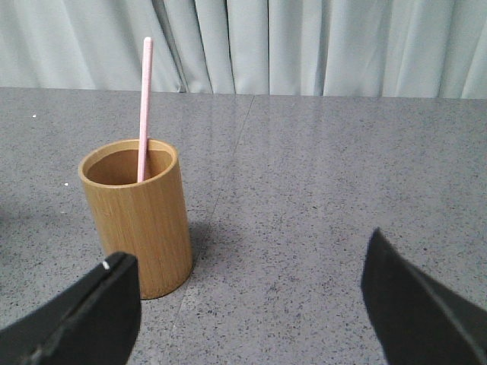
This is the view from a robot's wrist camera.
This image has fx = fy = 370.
Am I to the right of the tan bamboo holder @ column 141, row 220, meaning I should slide left?
[A] No [B] Yes
Answer: B
If the gripper moves 0.08 m in the direction it points, is it still short of the tan bamboo holder, or not?
[A] No [B] Yes
Answer: B
